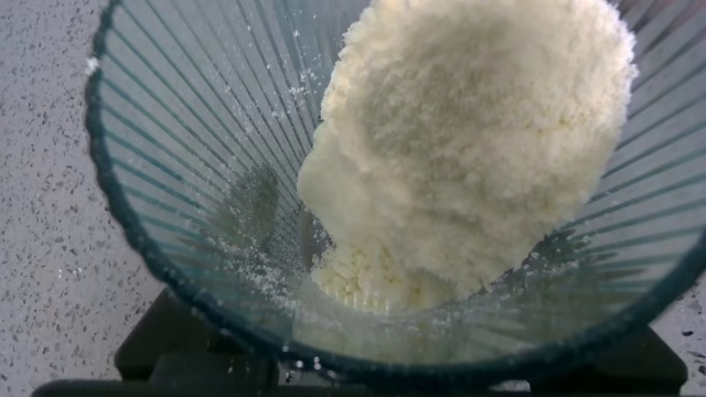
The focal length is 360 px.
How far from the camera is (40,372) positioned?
0.568ft

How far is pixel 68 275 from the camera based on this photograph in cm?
18.5

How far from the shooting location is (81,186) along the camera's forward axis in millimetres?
199

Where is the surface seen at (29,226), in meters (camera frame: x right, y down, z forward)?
(-0.178, 0.017, 0.199)

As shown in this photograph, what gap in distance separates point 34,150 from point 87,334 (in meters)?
0.121

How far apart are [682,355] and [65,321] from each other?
0.871 feet

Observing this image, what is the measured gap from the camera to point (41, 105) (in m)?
0.223

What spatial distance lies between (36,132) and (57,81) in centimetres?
3.6

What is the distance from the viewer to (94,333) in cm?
17.3

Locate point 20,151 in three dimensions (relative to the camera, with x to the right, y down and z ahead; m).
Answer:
(-0.199, -0.028, 0.215)

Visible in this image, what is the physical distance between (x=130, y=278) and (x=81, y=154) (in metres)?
0.085

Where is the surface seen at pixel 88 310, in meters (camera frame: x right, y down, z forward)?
(-0.129, 0.057, 0.177)

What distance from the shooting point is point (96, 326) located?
0.569 ft

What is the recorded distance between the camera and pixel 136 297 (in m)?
0.173

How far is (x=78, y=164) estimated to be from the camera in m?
0.203

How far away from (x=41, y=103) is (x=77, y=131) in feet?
0.134

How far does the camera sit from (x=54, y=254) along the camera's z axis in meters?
0.190
